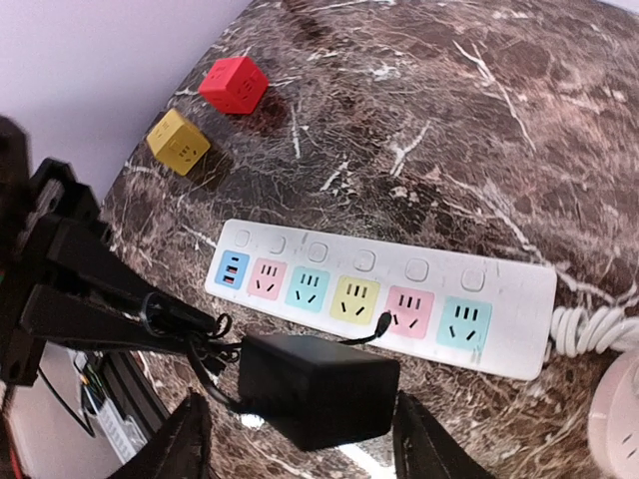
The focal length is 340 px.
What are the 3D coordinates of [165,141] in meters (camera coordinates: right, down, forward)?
(-0.187, -0.128, 0.404)

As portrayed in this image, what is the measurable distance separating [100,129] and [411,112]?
0.538 meters

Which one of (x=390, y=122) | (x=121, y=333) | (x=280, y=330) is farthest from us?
(x=390, y=122)

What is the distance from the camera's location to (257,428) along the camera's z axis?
28.1 cm

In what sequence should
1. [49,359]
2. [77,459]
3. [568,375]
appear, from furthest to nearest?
[49,359]
[77,459]
[568,375]

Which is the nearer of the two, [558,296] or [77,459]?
[558,296]

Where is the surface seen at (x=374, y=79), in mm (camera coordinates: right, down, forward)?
(74, -183, 356)

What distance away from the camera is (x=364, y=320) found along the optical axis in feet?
0.800

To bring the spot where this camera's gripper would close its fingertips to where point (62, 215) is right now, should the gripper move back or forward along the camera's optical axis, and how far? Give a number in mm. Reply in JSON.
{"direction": "forward", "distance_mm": 32}

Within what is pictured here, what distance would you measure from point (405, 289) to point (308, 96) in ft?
0.896

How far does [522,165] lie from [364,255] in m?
0.161

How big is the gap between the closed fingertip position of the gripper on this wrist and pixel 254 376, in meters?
0.023

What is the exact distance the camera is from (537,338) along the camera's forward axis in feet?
0.600

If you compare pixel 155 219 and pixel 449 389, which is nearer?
pixel 449 389

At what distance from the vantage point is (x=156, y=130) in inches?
16.70

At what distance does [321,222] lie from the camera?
1.065ft

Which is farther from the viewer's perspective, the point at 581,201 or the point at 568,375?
the point at 581,201

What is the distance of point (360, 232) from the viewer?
30.3 centimetres

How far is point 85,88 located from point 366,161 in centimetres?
51.3

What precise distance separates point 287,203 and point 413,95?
0.176 metres

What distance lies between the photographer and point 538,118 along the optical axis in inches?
10.06

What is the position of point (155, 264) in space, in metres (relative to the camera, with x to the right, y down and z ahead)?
(-0.204, 0.032, 0.419)

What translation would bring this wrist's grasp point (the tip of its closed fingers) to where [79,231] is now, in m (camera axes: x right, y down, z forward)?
(-0.093, -0.056, 0.023)

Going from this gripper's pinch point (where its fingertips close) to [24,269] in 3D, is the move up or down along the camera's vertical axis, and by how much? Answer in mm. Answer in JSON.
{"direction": "up", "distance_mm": 41}

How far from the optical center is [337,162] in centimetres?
34.0

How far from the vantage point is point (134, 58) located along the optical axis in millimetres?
510

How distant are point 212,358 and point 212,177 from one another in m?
0.315
